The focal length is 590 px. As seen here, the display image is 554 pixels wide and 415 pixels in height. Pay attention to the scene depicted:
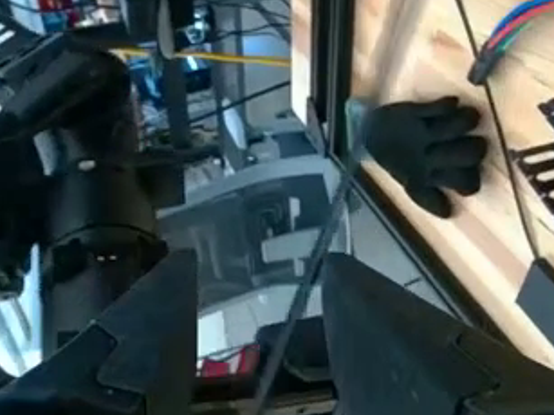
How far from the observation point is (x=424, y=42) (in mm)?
542

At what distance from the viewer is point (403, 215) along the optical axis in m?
0.68

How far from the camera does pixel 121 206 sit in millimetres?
277

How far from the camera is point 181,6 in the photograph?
989 mm

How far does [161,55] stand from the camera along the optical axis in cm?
108.6

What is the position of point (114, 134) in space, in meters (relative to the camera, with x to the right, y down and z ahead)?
(-0.086, -0.039, 0.300)

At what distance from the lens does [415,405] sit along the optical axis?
75mm

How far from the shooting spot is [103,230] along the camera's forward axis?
0.27m

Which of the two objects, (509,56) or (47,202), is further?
(509,56)

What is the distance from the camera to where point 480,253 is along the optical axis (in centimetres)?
54.9

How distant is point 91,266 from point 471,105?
36.3 centimetres

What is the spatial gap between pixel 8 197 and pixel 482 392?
0.865 feet

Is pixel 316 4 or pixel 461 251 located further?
pixel 316 4

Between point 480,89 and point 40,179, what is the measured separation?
0.36 m

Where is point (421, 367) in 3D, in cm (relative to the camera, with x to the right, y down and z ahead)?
(1.7, 1.9, 7.3)

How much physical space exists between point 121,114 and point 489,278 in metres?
0.38

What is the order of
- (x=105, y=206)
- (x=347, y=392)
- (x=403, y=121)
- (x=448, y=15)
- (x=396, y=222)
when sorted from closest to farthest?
(x=347, y=392) → (x=105, y=206) → (x=448, y=15) → (x=403, y=121) → (x=396, y=222)

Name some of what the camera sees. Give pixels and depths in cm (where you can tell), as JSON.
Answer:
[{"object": "black glove", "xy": [423, 139], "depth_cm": 55.1}, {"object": "thin black strip", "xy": [275, 358]}]
